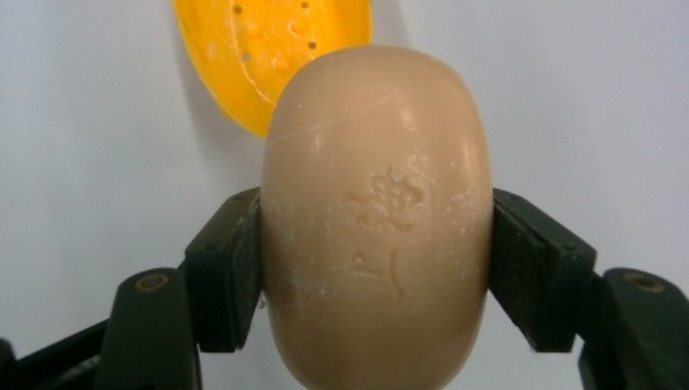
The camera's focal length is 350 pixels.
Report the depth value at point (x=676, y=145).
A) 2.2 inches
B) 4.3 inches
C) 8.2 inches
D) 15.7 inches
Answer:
C)
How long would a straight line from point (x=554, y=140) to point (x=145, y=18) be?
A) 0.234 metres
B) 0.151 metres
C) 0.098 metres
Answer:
A)
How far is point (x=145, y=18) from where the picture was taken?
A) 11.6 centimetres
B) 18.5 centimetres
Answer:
B)
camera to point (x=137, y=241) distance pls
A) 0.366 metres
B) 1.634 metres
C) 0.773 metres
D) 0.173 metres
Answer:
D)
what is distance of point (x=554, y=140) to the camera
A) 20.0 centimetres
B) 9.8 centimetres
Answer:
A)
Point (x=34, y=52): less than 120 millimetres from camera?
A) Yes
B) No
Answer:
B)
